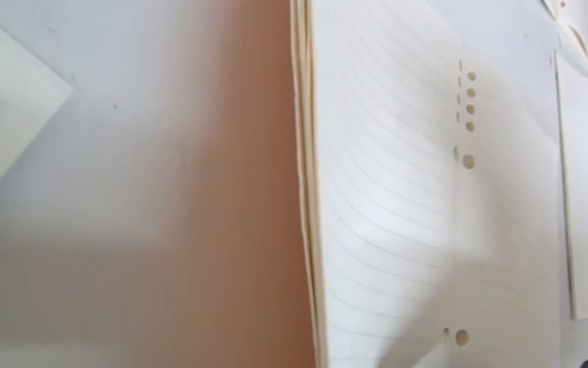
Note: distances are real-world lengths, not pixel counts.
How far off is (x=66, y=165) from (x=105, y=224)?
0.015 m

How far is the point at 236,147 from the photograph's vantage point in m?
0.130

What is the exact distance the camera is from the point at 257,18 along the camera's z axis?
5.55 inches

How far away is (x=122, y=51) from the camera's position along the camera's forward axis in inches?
4.45

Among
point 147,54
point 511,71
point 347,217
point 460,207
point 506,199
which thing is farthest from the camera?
point 511,71

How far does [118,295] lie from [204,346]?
0.027 metres

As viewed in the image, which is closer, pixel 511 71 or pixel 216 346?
pixel 216 346

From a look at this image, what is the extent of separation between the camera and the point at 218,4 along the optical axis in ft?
0.437

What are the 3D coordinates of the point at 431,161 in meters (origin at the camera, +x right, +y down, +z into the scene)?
(0.062, -0.009, 0.187)

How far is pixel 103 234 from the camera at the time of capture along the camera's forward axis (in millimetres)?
104

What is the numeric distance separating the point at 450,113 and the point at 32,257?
0.183 meters

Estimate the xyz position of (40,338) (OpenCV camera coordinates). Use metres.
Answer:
(-0.053, 0.031, 0.093)

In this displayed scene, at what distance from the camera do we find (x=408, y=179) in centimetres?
17.2

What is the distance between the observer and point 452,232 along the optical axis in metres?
0.190

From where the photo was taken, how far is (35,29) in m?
0.102

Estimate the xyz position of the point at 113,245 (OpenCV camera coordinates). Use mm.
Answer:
(-43, 14, 104)

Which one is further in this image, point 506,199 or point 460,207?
point 506,199

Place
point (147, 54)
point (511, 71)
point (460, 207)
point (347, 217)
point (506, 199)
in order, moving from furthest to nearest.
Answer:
point (511, 71), point (506, 199), point (460, 207), point (347, 217), point (147, 54)

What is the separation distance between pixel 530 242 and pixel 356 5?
0.188 metres

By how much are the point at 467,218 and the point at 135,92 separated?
0.160 meters

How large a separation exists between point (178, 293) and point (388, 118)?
101 millimetres

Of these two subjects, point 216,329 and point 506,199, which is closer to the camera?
point 216,329

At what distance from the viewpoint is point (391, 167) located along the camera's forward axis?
0.165 m
